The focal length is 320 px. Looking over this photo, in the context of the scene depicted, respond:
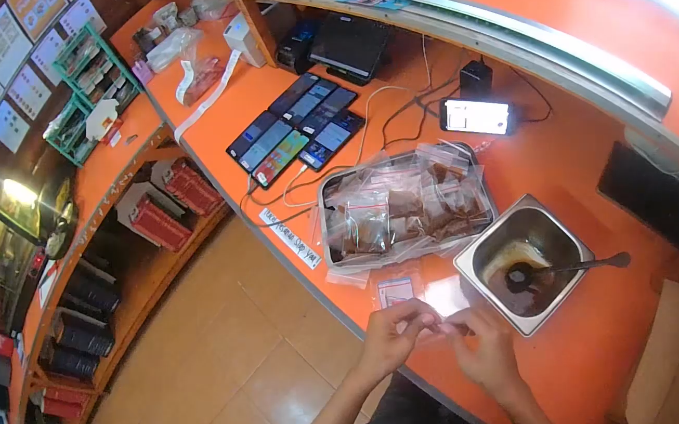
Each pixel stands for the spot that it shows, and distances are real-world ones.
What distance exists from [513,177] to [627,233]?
10.13 inches

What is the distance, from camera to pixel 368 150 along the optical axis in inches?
27.01

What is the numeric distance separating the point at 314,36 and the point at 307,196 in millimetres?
497

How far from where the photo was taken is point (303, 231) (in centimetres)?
65.7

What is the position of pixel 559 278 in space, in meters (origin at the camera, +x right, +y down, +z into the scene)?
(0.367, 0.118, 0.441)

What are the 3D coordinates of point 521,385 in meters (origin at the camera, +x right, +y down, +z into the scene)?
(0.206, 0.213, 0.295)

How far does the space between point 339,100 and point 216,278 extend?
134.5cm

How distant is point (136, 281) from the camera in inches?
65.66

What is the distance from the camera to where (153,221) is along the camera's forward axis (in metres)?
1.551

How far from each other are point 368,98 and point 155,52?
4.711ft

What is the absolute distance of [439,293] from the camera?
50.5cm

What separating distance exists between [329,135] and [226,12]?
1106mm

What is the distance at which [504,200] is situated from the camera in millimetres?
509

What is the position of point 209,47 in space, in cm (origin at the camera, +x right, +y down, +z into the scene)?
(-72.2, -83.9, 142.4)

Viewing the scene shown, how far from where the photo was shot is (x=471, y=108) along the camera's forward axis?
0.594 m

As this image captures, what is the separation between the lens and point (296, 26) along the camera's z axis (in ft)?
2.783

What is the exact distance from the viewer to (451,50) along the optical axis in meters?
0.710

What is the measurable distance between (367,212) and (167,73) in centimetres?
138.0
